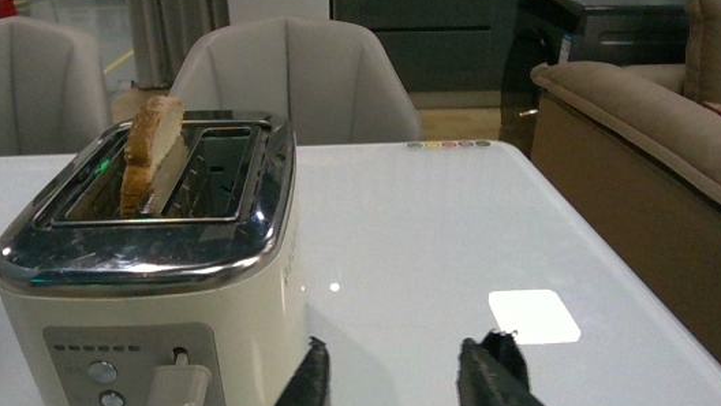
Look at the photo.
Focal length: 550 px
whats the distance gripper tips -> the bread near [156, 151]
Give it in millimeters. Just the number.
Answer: 279
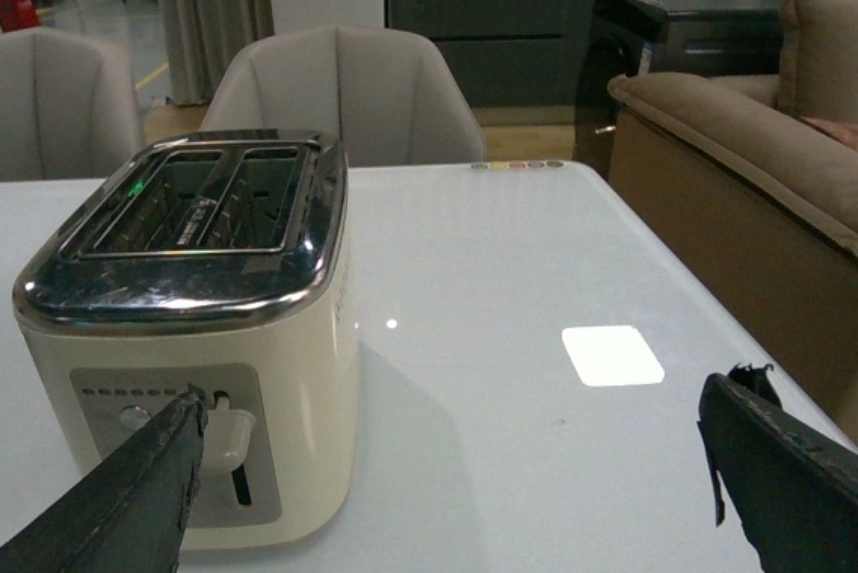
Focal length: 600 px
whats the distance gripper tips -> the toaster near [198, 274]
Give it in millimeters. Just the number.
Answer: 196
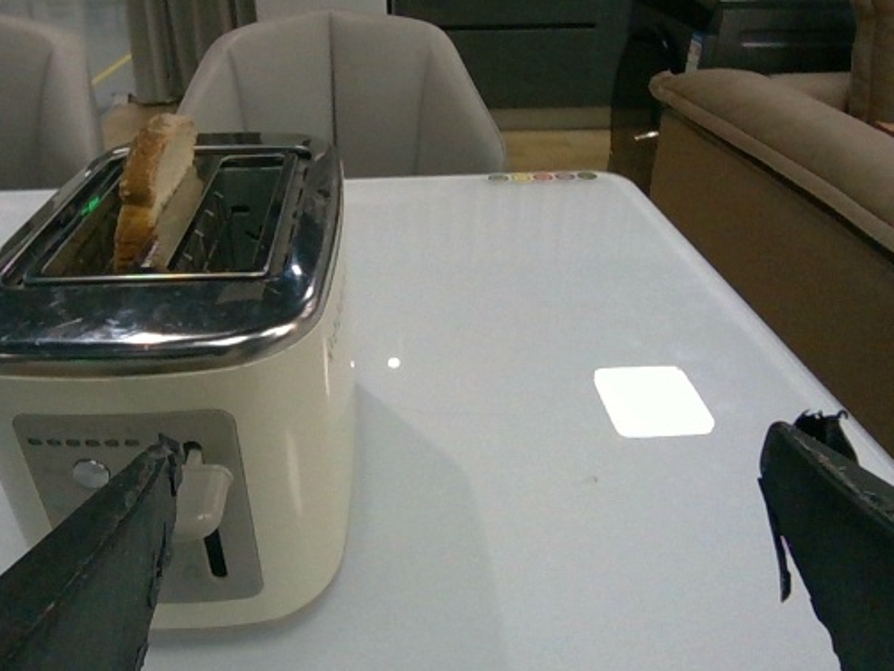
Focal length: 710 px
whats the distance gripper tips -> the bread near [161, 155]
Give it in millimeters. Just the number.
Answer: 274
